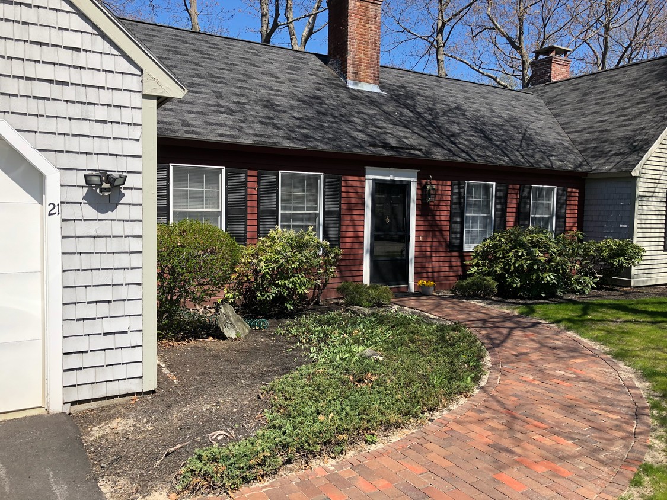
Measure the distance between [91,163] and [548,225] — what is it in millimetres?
11682

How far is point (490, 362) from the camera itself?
6402 millimetres

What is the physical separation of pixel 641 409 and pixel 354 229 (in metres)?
6.36

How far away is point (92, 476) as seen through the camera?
3.66 m

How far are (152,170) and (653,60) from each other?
16.0 meters

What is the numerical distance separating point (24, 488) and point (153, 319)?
191 centimetres

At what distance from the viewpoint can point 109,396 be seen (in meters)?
4.96

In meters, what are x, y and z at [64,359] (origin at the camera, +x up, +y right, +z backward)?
(-0.98, -2.42, -4.73)

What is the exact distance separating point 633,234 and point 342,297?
7886 millimetres

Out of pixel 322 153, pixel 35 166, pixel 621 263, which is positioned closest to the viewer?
pixel 35 166

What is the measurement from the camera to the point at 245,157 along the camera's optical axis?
9.20m

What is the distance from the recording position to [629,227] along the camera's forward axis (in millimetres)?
13188

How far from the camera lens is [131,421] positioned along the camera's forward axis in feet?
14.9

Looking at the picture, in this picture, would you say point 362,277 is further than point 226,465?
Yes

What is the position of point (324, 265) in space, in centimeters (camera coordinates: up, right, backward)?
(-27, -15, -915)

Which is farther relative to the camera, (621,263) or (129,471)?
(621,263)

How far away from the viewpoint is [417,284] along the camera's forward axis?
11.5 meters

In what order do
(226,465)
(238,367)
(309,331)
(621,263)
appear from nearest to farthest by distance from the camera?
1. (226,465)
2. (238,367)
3. (309,331)
4. (621,263)

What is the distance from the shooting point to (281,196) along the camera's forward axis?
9695 mm

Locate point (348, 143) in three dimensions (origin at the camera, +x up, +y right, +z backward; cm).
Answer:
(205, 30, -1014)

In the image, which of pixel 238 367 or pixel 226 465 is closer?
pixel 226 465

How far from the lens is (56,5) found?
14.9ft

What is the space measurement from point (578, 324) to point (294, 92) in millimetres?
7091
